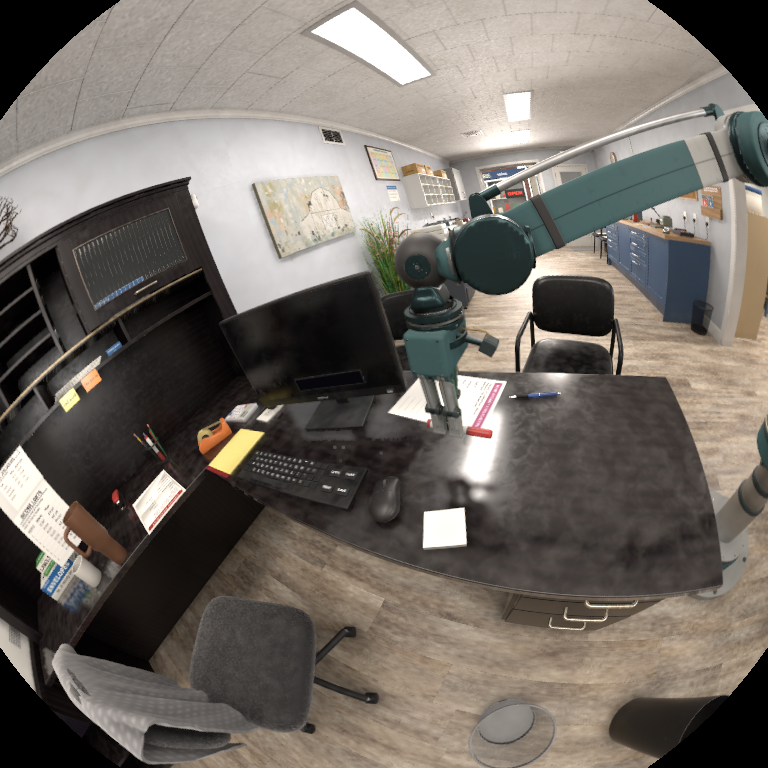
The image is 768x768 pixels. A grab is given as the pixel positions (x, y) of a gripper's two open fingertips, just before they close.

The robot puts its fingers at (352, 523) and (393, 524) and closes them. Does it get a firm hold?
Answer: No

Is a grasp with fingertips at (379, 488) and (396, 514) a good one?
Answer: No

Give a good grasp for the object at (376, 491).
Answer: [[364, 513], [407, 511]]

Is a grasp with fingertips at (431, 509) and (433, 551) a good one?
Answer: Yes

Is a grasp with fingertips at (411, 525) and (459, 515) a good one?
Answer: No

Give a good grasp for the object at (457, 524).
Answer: [[420, 530], [469, 525]]

